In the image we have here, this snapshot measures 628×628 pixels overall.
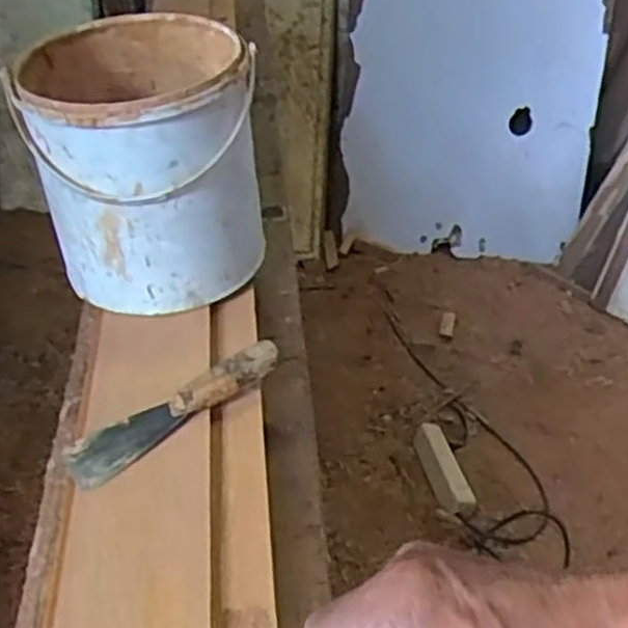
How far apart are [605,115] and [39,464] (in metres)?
1.776

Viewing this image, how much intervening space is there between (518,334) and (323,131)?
72.3 centimetres

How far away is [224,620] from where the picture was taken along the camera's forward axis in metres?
0.481

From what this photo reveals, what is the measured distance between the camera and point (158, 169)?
605mm

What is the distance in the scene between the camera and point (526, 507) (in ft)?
4.881

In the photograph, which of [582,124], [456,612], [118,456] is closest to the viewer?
[456,612]

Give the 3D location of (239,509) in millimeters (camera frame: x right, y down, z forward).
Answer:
(-50, 132, 562)

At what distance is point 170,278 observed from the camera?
2.177 ft

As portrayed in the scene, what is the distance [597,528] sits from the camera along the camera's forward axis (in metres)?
1.435

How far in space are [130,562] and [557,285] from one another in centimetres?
177.3

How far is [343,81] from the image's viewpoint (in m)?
2.171

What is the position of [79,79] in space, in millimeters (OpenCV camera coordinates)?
(-202, -202, 710)

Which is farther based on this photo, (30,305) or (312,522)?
(30,305)

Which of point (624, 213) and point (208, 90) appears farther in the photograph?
point (624, 213)

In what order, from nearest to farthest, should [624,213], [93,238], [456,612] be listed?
[456,612] < [93,238] < [624,213]

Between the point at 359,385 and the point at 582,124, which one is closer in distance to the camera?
the point at 359,385

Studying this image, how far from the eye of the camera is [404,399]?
5.685 ft

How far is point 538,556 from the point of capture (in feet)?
4.565

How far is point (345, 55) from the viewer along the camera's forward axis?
2190 mm

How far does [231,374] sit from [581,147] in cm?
189.2

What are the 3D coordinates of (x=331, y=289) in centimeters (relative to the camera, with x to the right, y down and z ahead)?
(4.3, -6.0, 200.0)

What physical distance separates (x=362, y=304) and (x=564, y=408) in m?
0.514

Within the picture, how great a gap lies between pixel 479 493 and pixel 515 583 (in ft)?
3.975
